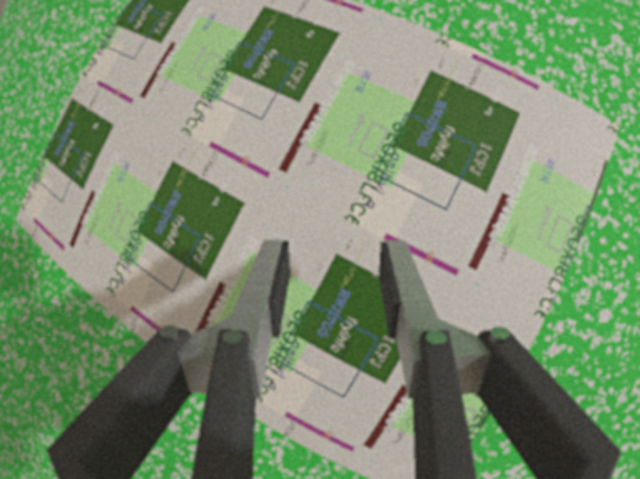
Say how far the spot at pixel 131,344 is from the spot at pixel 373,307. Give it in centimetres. About 13.1 cm.
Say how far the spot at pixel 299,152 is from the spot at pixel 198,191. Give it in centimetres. About 5.5 cm.
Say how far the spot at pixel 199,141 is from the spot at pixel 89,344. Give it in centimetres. About 13.5 cm.
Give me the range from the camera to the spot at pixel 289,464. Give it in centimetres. About 18.3 cm.
